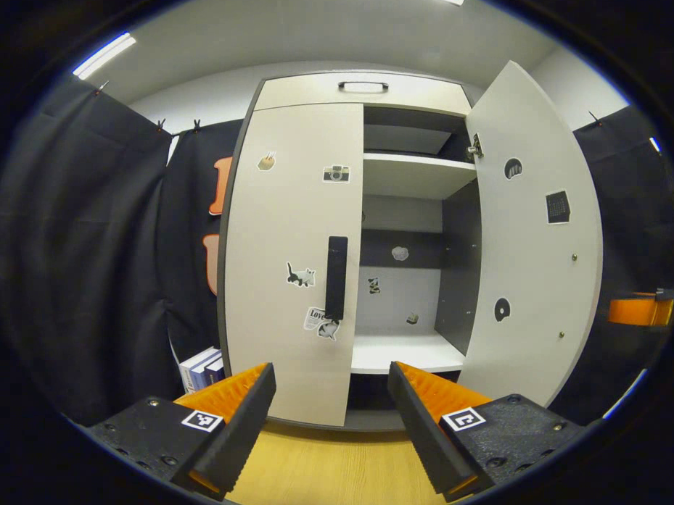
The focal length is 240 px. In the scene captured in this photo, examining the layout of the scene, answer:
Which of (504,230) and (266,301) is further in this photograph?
(266,301)

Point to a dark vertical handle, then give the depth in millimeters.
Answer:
[336,277], 362 millimeters

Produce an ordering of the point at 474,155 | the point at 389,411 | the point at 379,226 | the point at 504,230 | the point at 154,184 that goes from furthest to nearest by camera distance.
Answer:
1. the point at 154,184
2. the point at 379,226
3. the point at 389,411
4. the point at 474,155
5. the point at 504,230

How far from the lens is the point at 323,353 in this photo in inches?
15.53

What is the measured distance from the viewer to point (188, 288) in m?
0.893

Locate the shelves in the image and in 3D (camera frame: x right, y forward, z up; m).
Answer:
[404, 351], at (0.162, 0.492, -0.269)

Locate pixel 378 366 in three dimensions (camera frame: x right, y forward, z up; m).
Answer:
(0.085, 0.415, -0.263)

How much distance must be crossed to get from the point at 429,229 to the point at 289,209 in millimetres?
456

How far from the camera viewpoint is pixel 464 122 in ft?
1.300

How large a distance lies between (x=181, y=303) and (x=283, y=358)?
2.617 feet

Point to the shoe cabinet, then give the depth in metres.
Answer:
(306,90), 0.423 metres

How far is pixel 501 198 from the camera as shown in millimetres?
309

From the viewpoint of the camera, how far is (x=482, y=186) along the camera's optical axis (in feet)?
1.232

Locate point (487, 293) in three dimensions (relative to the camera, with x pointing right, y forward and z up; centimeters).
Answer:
(27.5, 35.6, -8.6)

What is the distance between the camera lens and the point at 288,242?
406 mm

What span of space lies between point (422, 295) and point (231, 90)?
1558 mm

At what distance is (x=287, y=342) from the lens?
1.315 feet

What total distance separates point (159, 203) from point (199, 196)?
0.906 feet

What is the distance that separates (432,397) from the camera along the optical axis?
0.298 feet

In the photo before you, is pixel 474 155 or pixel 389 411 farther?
pixel 389 411
